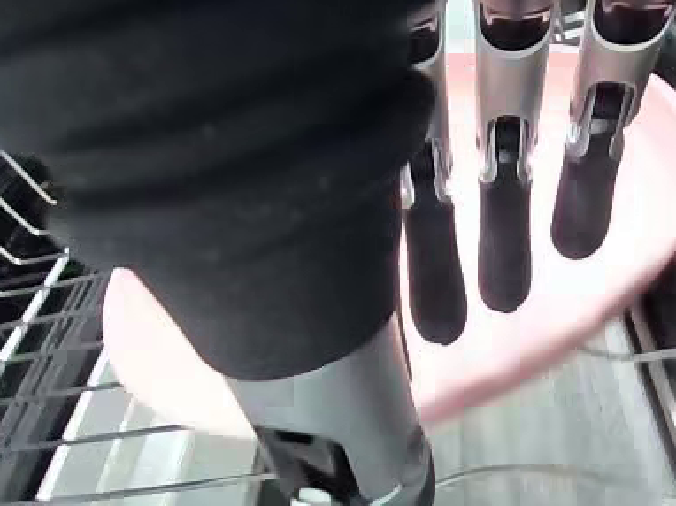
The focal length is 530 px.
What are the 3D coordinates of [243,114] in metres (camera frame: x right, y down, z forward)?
(-0.009, -0.013, 0.051)

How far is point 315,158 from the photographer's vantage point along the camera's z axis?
0.05 m

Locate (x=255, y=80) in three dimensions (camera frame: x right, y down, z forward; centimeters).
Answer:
(-0.7, -1.5, 4.9)

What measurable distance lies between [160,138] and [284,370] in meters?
0.04

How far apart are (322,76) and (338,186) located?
0.035ft

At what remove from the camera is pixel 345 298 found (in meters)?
0.07

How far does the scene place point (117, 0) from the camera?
0.04 metres

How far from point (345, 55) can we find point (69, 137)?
2.6cm

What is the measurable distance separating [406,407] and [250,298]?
1.40 inches

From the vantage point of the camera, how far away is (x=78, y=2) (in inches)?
1.78

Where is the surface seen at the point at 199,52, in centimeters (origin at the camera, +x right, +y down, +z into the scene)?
(-1.1, -1.7, 4.7)

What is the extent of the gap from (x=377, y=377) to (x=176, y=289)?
0.03 m

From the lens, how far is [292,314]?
0.07 m

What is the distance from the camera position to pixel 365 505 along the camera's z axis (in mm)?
90

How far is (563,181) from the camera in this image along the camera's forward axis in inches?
4.67

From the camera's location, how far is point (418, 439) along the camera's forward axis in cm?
9.1

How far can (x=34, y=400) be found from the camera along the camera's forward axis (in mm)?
284
